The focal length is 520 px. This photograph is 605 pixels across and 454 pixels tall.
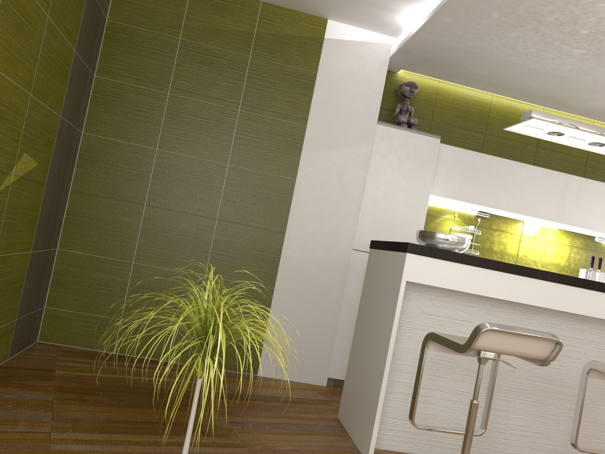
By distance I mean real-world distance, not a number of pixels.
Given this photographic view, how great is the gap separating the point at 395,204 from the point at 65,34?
8.29ft

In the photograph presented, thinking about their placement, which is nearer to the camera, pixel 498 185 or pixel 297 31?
pixel 297 31

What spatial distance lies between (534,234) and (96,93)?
388 centimetres

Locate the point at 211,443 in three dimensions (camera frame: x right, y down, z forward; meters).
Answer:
(-0.44, 1.03, 2.50)

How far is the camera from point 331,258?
13.1 feet

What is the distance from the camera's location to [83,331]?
3.71m

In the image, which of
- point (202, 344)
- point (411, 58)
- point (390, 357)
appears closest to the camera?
point (202, 344)

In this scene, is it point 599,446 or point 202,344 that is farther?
point 599,446

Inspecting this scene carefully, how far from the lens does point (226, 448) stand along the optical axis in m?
2.48

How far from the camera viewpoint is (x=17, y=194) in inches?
109

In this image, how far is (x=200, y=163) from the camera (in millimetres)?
3847

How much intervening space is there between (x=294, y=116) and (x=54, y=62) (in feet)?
5.54

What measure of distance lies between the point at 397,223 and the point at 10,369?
278 cm

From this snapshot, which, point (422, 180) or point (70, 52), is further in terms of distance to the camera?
point (422, 180)

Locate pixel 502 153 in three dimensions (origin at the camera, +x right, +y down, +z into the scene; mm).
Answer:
(1815, -668, 4755)

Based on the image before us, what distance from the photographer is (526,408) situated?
3023 millimetres

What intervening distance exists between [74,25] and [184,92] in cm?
90

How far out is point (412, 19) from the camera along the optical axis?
3.75 m

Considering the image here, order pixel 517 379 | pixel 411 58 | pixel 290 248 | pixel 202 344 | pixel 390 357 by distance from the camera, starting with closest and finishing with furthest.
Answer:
pixel 202 344 → pixel 390 357 → pixel 517 379 → pixel 290 248 → pixel 411 58

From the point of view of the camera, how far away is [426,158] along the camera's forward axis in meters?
4.14

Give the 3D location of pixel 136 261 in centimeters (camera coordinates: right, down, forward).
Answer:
(-120, 25, 377)

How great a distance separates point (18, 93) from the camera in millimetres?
2525

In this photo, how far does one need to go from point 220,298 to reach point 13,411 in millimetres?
1544
